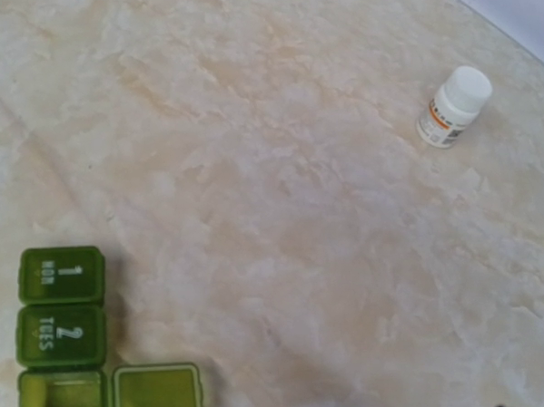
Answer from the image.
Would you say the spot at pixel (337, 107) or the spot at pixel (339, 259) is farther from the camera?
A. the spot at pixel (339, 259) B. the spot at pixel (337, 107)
B

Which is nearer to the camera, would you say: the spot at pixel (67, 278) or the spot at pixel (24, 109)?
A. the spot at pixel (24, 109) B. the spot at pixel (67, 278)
B

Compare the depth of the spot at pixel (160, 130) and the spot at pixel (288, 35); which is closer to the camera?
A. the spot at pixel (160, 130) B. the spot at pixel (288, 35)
A

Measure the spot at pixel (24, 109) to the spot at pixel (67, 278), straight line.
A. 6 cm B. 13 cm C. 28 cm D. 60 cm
B

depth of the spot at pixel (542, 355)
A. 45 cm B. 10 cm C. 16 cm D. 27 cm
D

